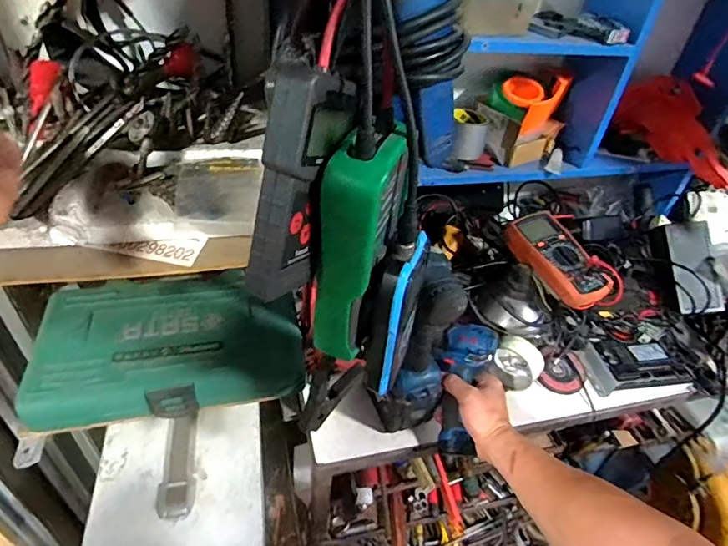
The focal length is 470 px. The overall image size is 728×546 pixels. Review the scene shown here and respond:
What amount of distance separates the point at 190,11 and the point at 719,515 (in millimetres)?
1382

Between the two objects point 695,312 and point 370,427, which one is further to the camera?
point 695,312

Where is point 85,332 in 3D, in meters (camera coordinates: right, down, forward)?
(-0.310, 0.066, 0.528)

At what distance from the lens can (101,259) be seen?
0.36 meters

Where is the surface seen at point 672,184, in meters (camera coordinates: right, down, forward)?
(0.630, -0.182, 0.968)

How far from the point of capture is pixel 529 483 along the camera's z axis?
0.54 m

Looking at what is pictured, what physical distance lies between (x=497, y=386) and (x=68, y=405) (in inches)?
20.72

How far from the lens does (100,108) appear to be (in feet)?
1.35

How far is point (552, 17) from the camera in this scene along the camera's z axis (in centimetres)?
80.7

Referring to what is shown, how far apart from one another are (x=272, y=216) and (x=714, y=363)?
0.91 metres

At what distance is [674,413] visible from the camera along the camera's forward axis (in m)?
0.96

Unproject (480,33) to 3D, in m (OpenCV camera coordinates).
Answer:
(0.164, -0.336, 0.666)

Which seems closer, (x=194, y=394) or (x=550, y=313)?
(x=194, y=394)

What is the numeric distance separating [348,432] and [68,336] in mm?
381

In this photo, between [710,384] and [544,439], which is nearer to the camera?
[710,384]

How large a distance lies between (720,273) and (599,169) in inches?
11.22

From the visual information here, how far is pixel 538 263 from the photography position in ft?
2.56

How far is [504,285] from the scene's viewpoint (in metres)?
0.79

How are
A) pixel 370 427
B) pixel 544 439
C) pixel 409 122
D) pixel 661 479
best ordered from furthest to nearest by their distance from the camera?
pixel 661 479 > pixel 544 439 > pixel 370 427 > pixel 409 122

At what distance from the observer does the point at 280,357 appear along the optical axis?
54.8cm

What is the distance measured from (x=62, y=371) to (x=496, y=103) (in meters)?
0.75

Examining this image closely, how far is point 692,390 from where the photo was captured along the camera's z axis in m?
0.82

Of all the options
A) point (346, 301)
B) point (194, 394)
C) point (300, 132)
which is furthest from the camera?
point (194, 394)
